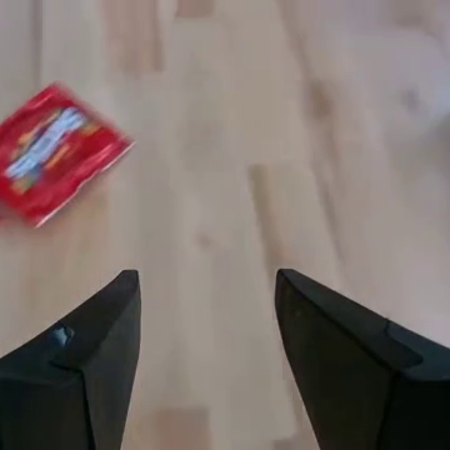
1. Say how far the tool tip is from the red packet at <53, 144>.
Approximately 177 millimetres
